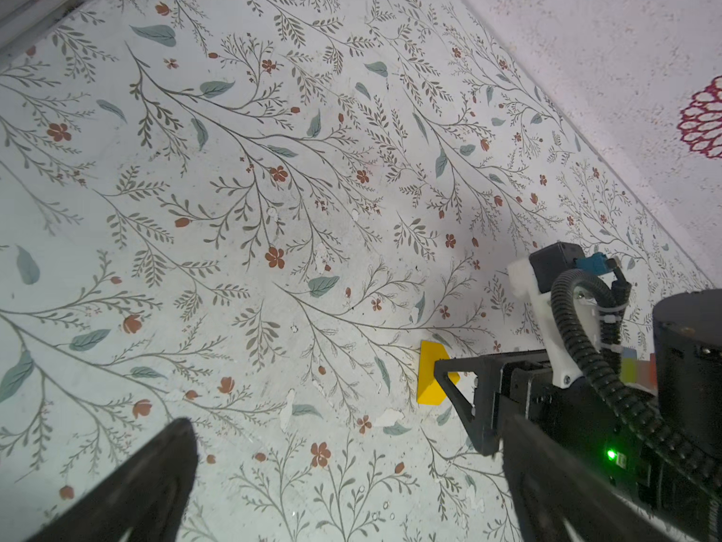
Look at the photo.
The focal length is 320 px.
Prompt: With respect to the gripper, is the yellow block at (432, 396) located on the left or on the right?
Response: Right

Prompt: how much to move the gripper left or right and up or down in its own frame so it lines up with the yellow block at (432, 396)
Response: Right 0.083 m, down 0.184 m

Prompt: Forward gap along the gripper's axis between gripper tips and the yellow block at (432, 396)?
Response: 0.171 m

